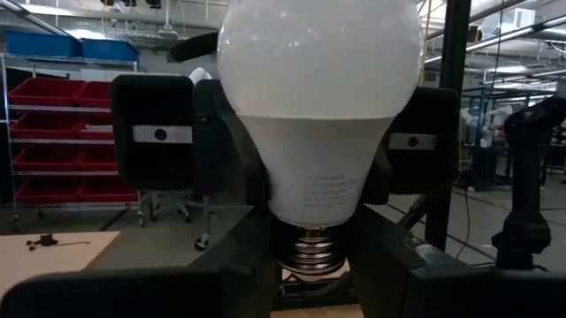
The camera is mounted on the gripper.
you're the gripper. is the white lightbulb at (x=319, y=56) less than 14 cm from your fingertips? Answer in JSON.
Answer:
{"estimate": true}
